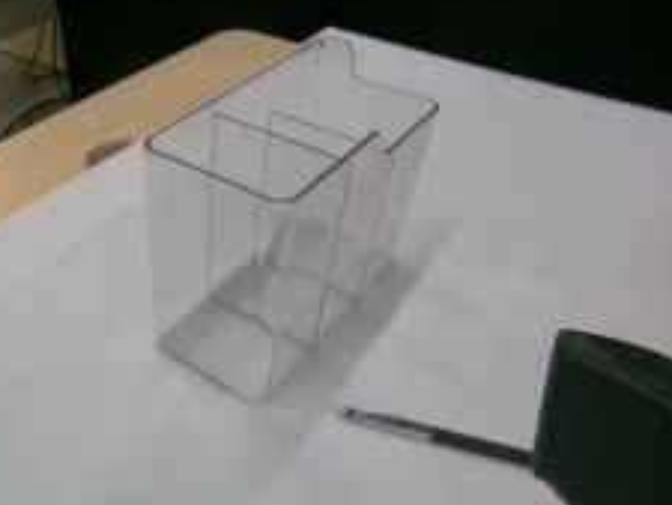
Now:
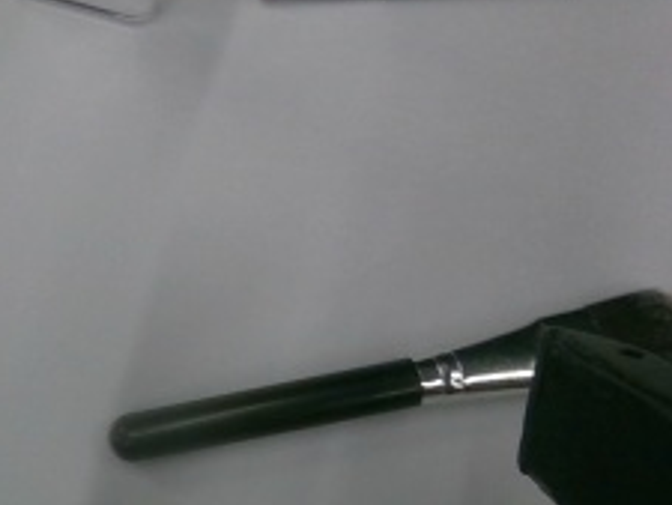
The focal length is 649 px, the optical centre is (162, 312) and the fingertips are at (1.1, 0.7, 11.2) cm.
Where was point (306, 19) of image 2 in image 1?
[369, 438]
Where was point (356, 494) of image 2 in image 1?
out of view
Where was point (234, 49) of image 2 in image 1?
[314, 441]
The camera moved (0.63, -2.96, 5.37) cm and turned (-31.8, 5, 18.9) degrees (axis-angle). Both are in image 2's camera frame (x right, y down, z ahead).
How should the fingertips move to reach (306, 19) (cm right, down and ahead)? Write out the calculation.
Same point in image 1: (369, 438)
Lens distortion: small, but the parallax is too slight for a reliable depth
Depth by eye ≈ 18.2 cm
Right of the camera = (x − centre x) × depth ÷ focal length = (306 − 162) × 18.2 ÷ 649 = 4.0 cm
Down from the camera = (y − centre y) × depth ÷ focal length = (19 − 312) × 18.2 ÷ 649 = -8.2 cm
From the fingertips = (right, down, depth) − fingertips = (4.0, -8.2, 18.2) − (1.1, 0.7, 11.2) = (2.9, -8.9, 7.0) cm
Between the fingers? no
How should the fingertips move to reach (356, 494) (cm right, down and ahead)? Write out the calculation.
Same point in image 1: out of view, so can't triangulate
Depth by eye ≈ 15.3 cm
Right of the camera = (x − centre x) × depth ÷ focal length = (356 − 162) × 15.3 ÷ 649 = 4.6 cm
Down from the camera = (y − centre y) × depth ÷ focal length = (494 − 312) × 15.3 ÷ 649 = 4.3 cm
From the fingertips = (right, down, depth) − fingertips = (4.6, 4.3, 15.3) − (1.1, 0.7, 11.2) = (3.5, 3.6, 4.1) cm
Between the fingers? no
